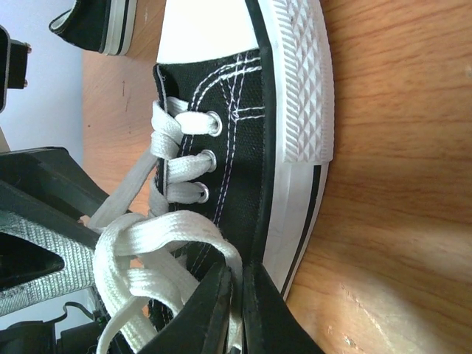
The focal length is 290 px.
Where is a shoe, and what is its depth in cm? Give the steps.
Pixel: (96, 25)
Edge pixels: (49, 27), (133, 27)
Size in pixels = 133 - 49 = 84 px
Physical size ~ 7.8 cm
Depth = focal length * physical size / size in pixels = 290 * 7.8 / 84 = 26.9 cm
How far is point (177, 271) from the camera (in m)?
0.099
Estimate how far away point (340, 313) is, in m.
0.105
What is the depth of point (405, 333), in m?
0.086
